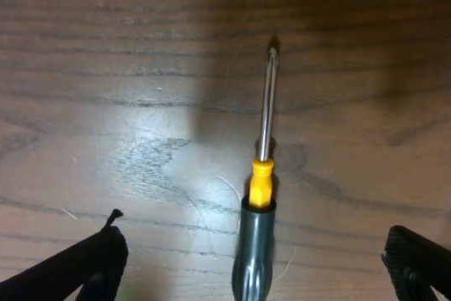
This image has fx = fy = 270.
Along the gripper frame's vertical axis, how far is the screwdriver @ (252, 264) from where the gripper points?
4.6 cm down
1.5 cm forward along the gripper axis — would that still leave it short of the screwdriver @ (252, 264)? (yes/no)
yes
